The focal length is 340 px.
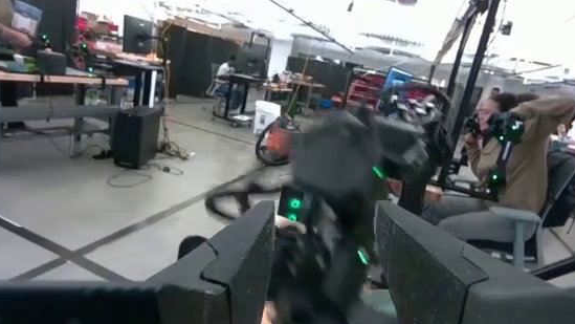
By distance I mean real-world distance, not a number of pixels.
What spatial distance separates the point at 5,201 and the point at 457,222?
3145mm

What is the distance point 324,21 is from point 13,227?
4.73 meters

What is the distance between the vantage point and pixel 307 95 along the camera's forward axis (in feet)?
18.25

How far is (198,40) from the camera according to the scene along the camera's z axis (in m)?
5.87

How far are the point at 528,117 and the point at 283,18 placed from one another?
4544 millimetres

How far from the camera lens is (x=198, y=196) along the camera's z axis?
3.25 m

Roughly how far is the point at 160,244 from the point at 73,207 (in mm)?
847

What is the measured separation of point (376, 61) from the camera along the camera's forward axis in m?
5.34

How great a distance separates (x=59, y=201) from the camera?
2.68 meters

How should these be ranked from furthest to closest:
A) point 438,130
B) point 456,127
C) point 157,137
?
point 157,137, point 456,127, point 438,130

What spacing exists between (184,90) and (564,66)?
5842 mm

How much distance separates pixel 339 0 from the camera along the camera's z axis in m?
5.24

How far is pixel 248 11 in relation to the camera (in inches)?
218.87

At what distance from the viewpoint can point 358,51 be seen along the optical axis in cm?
536.3

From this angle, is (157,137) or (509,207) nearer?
(509,207)

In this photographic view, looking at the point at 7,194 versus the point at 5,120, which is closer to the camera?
the point at 7,194

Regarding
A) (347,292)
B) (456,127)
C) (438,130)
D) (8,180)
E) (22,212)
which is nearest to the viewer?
(347,292)

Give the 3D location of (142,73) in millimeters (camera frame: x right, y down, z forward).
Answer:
(-1722, -1050, 4062)

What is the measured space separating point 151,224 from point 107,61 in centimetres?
215.2

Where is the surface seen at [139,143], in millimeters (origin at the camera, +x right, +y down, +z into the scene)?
(-1541, -198, 3577)

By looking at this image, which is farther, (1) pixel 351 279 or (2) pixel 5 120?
(2) pixel 5 120

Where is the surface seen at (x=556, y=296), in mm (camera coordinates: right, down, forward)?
(34, 17, 41)

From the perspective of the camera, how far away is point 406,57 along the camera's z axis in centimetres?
522.7
